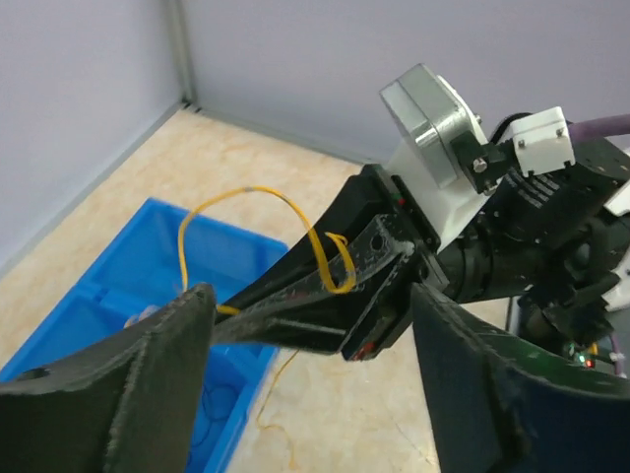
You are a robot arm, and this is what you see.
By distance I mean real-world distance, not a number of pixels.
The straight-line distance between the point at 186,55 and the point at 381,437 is 78.3 cm.
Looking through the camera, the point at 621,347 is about 60.6 cm away.
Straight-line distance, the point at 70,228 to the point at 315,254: 59.8 cm.
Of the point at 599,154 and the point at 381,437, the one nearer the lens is the point at 599,154.
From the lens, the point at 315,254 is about 23.1 cm away.
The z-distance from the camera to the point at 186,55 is 86.2 cm.
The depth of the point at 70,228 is 67.9 cm.
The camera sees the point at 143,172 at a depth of 76.6 cm.
